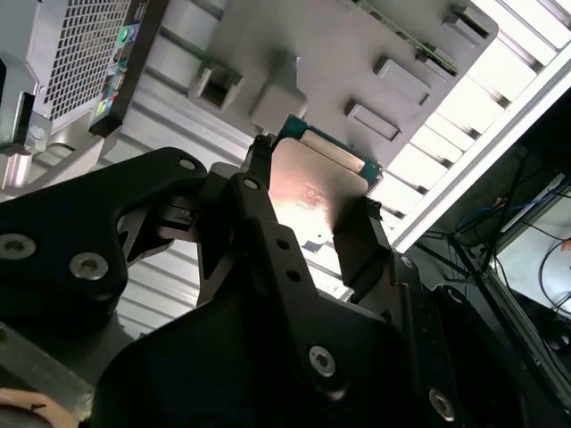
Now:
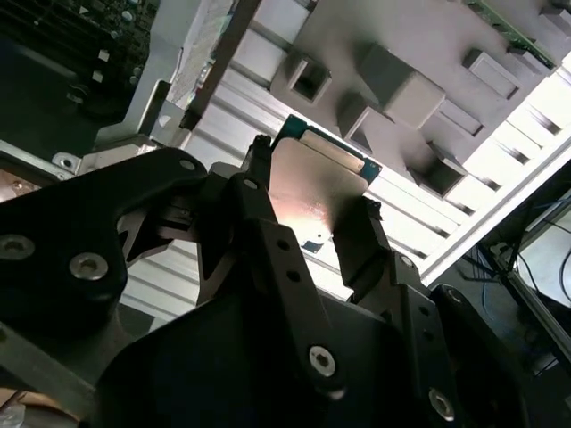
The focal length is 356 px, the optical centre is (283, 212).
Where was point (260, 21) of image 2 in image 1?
[172, 30]
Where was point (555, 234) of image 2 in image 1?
[533, 235]
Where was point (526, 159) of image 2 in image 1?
[451, 163]
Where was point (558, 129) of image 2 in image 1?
[478, 135]
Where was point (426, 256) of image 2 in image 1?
hidden
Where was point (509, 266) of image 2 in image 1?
[483, 266]
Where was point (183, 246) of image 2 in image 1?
hidden
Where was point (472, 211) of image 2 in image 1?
[403, 215]
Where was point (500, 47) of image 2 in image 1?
[409, 55]
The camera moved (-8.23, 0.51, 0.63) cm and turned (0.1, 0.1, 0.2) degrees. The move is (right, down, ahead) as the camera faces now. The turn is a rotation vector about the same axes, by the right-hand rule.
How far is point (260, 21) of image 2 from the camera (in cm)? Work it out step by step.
In image 1: (172, 30)
Lens distortion: small
Without the rotation = (172, 30) rotated by (-0.1, -0.1, -0.2) degrees = (171, 31)
Parallax in x = 171 − 260 = -89 px
Pixels from centre = 171 − 283 = -112 px
Depth = (focal length × move right − pixels from centre × move ahead) ÷ parallax = (356 × (-8.23) − (-112) × 0.63) ÷ (-89) = (-2929.88 − (-70.56)) ÷ (-89) = -2859.32 ÷ (-89) = 32.1 cm
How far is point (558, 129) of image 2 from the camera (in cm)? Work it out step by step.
In image 1: (478, 135)
Lens distortion: small
Without the rotation = (478, 135) rotated by (-0.1, -0.1, -0.2) degrees = (477, 135)
Parallax in x = 477 − 558 = -81 px
Pixels from centre = 477 − 283 = 194 px
Depth = (focal length × move right − pixels from centre × move ahead) ÷ parallax = (356 × (-8.23) − 194 × 0.63) ÷ (-81) = (-2929.88 − 122.22) ÷ (-81) = -3052.1 ÷ (-81) = 37.7 cm
